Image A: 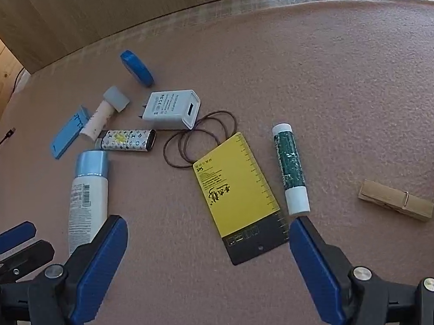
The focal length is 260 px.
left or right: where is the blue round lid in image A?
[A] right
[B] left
B
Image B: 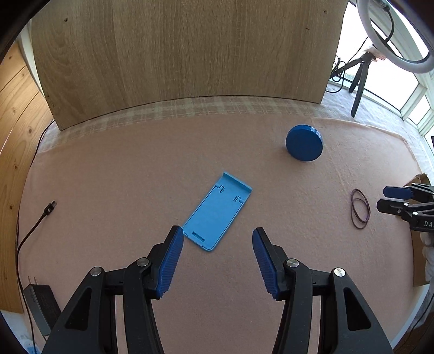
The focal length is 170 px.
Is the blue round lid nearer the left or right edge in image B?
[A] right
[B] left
A
